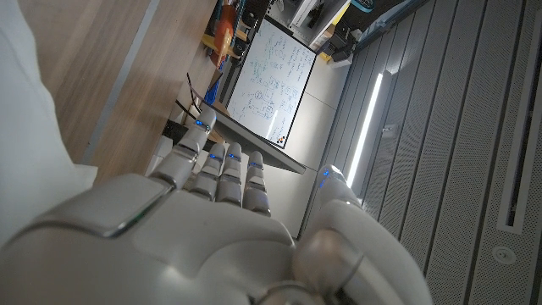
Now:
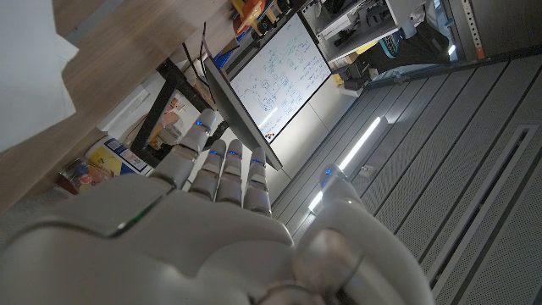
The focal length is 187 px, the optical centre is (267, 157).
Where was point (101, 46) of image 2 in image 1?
[112, 144]
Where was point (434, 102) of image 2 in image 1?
[431, 31]
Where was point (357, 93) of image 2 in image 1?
[349, 60]
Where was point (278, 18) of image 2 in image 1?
[248, 33]
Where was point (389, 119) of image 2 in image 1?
[392, 70]
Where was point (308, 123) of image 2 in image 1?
[312, 111]
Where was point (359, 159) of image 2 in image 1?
[376, 124]
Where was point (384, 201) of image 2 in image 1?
[419, 153]
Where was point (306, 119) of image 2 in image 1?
[309, 108]
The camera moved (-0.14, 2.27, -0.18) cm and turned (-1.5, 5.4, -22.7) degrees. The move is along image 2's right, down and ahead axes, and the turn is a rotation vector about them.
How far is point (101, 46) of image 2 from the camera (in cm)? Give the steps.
In image 1: (112, 144)
Lens distortion: small, but non-square pixels can throw off triangulation
Depth ≈ 24.6 cm
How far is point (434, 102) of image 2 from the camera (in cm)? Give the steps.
In image 1: (431, 31)
Lens distortion: small, but non-square pixels can throw off triangulation
Depth ≈ 175.3 cm
